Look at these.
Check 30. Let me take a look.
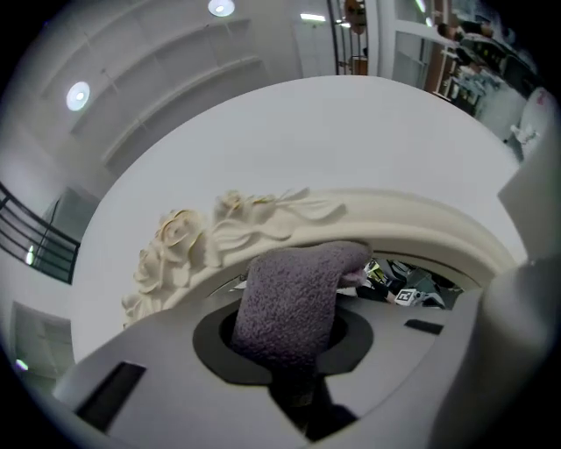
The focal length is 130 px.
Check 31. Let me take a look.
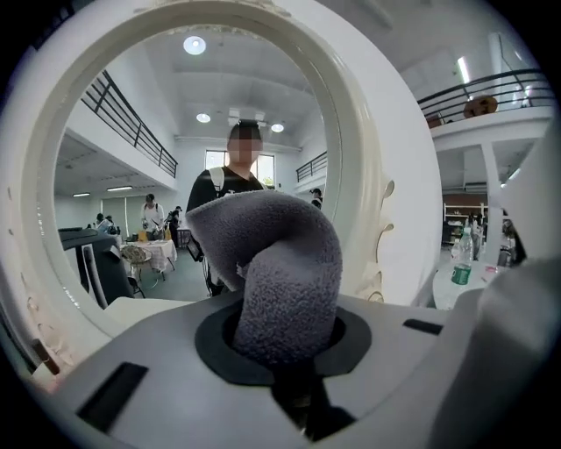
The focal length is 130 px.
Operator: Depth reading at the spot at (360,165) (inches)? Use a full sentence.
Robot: Relative to the camera, the spot at (360,165) sits at a depth of 5.1 in.
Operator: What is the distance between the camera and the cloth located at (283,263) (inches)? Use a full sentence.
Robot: The distance from the camera to the cloth located at (283,263) comes out to 3.0 in.
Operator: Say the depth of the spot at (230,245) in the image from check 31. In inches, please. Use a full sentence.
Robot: Looking through the camera, the spot at (230,245) in the image from check 31 is about 3.7 in away.
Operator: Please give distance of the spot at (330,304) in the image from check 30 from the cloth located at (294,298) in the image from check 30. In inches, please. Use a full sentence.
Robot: The spot at (330,304) in the image from check 30 and the cloth located at (294,298) in the image from check 30 sit about 0.9 in from each other.
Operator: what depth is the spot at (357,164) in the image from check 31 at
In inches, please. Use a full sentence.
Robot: The estimated depth of the spot at (357,164) in the image from check 31 from the camera is 5.2 in.
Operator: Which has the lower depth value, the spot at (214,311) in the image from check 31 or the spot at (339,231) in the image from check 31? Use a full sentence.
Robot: Of the spot at (214,311) in the image from check 31 and the spot at (339,231) in the image from check 31, the camera is closer to the spot at (214,311) in the image from check 31.
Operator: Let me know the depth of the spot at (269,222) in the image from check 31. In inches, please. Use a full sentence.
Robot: The depth of the spot at (269,222) in the image from check 31 is 3.5 in.
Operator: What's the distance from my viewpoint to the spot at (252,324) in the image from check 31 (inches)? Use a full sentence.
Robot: The camera is separated from the spot at (252,324) in the image from check 31 by 2.5 in.
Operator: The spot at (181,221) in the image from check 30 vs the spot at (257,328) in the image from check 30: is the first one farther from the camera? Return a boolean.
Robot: True
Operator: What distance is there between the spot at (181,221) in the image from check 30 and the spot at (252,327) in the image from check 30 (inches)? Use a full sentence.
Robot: The actual distance between the spot at (181,221) in the image from check 30 and the spot at (252,327) in the image from check 30 is close to 4.1 in.
